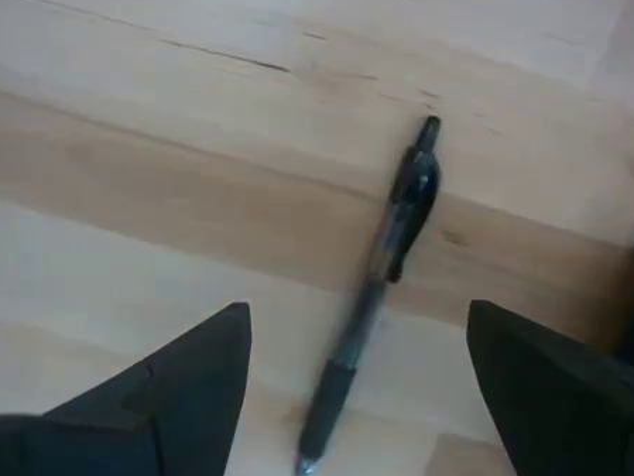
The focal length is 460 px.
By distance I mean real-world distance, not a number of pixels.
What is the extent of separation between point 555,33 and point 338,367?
0.419 ft

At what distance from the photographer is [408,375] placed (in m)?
0.168

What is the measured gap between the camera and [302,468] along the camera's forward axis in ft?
0.566

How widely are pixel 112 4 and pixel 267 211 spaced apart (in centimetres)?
7.7

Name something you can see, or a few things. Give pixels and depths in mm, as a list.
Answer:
- black pen [373, 295]: 155 mm

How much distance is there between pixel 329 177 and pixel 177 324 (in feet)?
0.245

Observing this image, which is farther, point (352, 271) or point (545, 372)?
point (352, 271)

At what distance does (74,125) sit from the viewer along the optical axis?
0.144m

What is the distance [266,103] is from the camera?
14.3 centimetres

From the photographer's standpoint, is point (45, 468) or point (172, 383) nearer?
point (45, 468)

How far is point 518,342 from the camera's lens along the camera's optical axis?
0.273 ft

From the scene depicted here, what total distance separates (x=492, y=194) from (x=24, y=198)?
154mm

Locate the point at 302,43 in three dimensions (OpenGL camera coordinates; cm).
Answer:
(-0.4, 5.9, -13.8)

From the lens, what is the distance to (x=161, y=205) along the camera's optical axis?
151 millimetres

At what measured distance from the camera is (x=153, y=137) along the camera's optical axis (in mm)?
145

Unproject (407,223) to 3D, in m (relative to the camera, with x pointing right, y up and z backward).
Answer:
(0.029, 0.004, -0.147)

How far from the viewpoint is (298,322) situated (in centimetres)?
16.2

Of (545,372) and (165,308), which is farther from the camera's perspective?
(165,308)
